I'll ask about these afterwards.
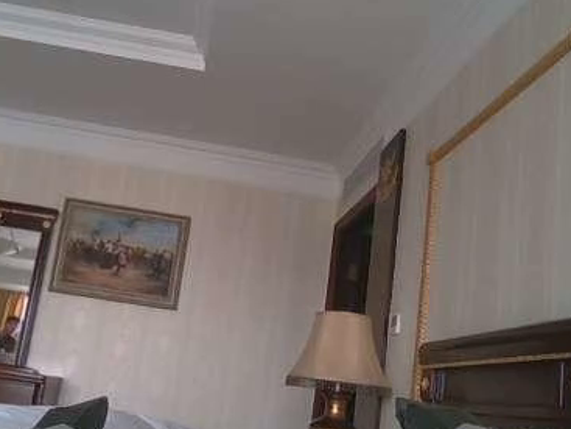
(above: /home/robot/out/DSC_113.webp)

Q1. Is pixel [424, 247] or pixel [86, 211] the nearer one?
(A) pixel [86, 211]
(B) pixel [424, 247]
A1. B

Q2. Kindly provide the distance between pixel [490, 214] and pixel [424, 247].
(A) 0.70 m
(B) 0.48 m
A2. B

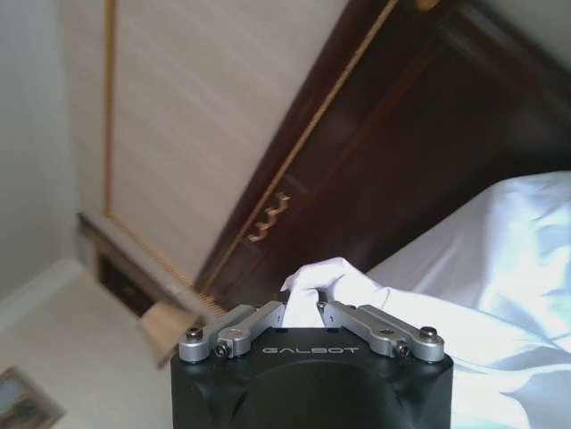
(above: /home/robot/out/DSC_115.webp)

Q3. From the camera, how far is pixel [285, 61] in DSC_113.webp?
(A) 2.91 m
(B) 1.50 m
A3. A

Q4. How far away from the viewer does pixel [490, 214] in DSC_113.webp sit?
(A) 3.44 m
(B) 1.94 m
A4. B

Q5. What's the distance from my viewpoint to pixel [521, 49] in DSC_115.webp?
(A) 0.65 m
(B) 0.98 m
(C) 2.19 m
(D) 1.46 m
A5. A

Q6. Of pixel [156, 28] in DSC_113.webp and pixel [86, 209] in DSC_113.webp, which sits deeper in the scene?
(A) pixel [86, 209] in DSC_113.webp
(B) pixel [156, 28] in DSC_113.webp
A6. A

